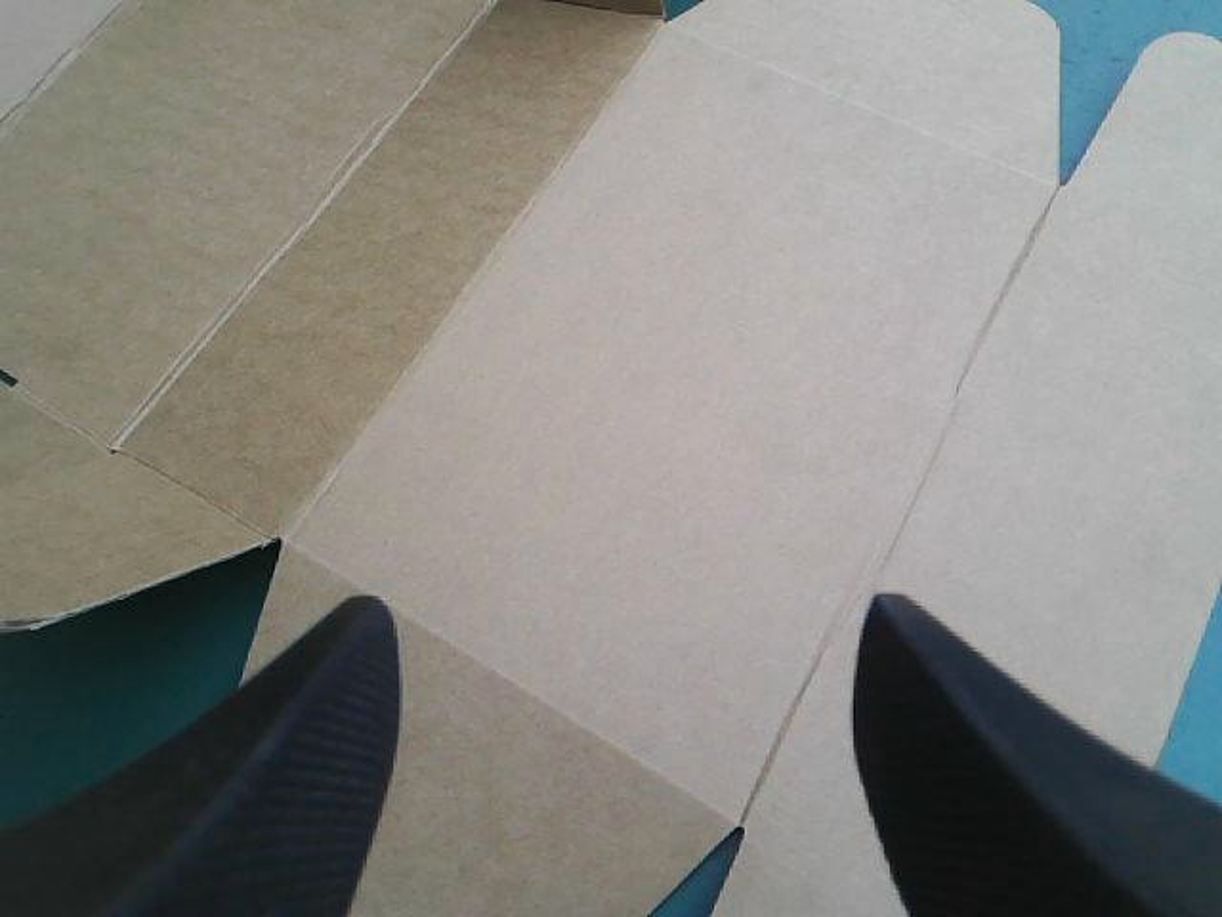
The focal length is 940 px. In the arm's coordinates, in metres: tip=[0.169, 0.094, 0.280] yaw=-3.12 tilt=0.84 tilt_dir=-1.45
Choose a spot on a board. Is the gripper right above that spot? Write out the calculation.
Board: at (631, 383)
Going straight down, the gripper lands at: (672, 800)
Offset right in the picture ≈ -0.014 m
Offset up in the picture ≈ 0.148 m
Picture right, in the arm's axes = (cos(yaw), sin(yaw)) = (cos(-3.12), sin(-3.12)) = (-1.000, -0.022)
Picture up, in the arm's axes = (-sin(yaw), cos(yaw)) = (0.022, -1.000)
Move = offset right · picture right + offset up · picture up = -0.014 · (-1.000, -0.022) + 0.148 · (0.022, -1.000) = (0.017, -0.148) m
Target = tip + move = (0.169, 0.094) + (0.017, -0.148) = (0.186, -0.054) m
Length of the move = √(0.017² + (-0.148)²) = 0.149 m
Lined up (within 0.02 m)? 0.149 ≥ 0.02, so no
